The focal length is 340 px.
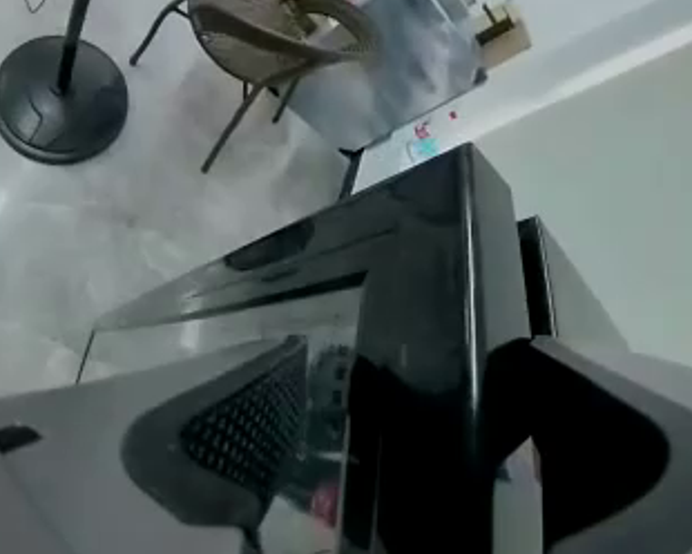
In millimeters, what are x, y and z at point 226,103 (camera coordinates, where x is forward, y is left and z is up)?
(1173, 481, 627)

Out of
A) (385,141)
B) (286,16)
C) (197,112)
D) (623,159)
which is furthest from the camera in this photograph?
(385,141)

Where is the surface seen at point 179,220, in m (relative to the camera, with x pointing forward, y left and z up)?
(1.022, 0.515, 0.153)

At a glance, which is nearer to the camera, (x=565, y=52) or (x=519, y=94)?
(x=565, y=52)

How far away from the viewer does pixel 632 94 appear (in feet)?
2.548

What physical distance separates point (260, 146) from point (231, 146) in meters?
0.132

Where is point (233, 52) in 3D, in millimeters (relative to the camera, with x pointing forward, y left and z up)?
(769, 328, 568)

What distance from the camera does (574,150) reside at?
3.005 feet

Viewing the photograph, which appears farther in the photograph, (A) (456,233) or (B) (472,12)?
(B) (472,12)

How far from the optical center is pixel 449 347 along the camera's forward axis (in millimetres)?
104

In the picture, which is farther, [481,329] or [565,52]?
[565,52]

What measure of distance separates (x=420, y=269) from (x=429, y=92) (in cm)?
130.8

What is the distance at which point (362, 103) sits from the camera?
1.301m

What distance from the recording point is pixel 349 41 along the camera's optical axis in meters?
0.933

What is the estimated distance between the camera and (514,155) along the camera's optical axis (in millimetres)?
1116

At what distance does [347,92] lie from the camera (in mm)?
1269

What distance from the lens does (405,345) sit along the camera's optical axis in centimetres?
11.4

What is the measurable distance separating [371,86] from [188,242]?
89.2 cm

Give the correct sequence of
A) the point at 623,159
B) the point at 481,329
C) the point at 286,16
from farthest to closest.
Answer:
the point at 286,16, the point at 623,159, the point at 481,329

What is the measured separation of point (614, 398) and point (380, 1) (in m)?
1.244

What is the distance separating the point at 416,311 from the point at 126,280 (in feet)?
3.281

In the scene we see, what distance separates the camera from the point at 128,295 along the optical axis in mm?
895

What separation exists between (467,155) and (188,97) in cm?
126.5
